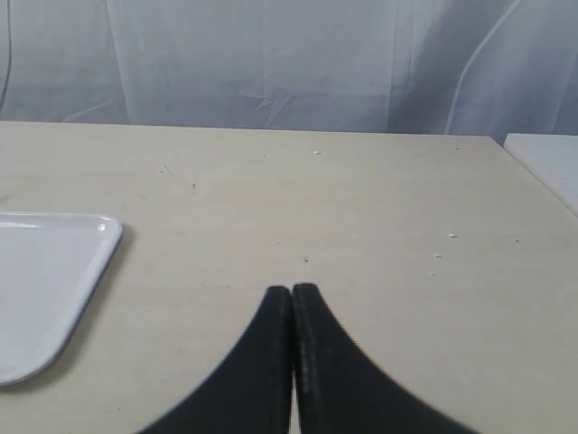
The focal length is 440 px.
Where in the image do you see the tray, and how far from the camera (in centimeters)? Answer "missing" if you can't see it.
(91, 245), 41.8 cm
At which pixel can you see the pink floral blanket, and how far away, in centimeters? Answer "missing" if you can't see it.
missing
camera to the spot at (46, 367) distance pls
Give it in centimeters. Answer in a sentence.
In camera coordinates, the spot at (46, 367) has a depth of 30.7 cm.
